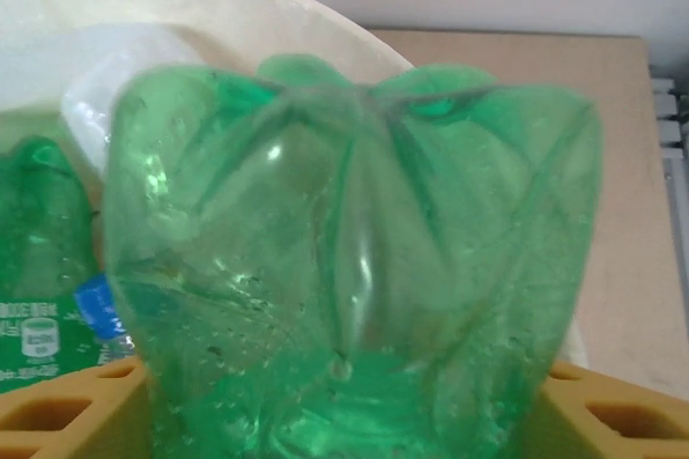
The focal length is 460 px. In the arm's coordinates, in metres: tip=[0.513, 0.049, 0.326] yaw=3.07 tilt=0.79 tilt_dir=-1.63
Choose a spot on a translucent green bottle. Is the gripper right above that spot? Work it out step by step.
Translucent green bottle: at (30, 251)
Where the gripper would land: (343, 362)
Error right in the picture ≈ -0.113 m
Error up in the picture ≈ 0.039 m
Picture right, in the arm's axes = (cos(yaw), sin(yaw)) = (cos(3.07), sin(3.07)) = (-0.997, 0.072)
Picture up, in the arm's axes = (-sin(yaw), cos(yaw)) = (-0.072, -0.997)
Move = error right * picture right + error up * picture up = -0.113 * (-0.997, 0.072) + 0.039 * (-0.072, -0.997) = (0.110, -0.047) m
Target = tip + move = (0.513, 0.049) + (0.110, -0.047) = (0.623, 0.002) m
Distance to move = sqrt(0.110^2 + (-0.047)^2) = 0.120 m
Lined up (within 0.02 m)? 0.120 >= 0.02, so no
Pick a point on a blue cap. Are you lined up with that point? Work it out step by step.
Blue cap: at (95, 300)
Where the gripper would land: (343, 362)
Error right in the picture ≈ -0.079 m
Error up in the picture ≈ 0.020 m
Picture right, in the arm's axes = (cos(yaw), sin(yaw)) = (cos(3.07), sin(3.07)) = (-0.997, 0.072)
Picture up, in the arm's axes = (-sin(yaw), cos(yaw)) = (-0.072, -0.997)
Move = error right * picture right + error up * picture up = -0.079 * (-0.997, 0.072) + 0.020 * (-0.072, -0.997) = (0.077, -0.026) m
Target = tip + move = (0.513, 0.049) + (0.077, -0.026) = (0.590, 0.023) m
Distance to move = sqrt(0.077^2 + (-0.026)^2) = 0.081 m
Lined up (within 0.02 m)? 0.081 >= 0.02, so no
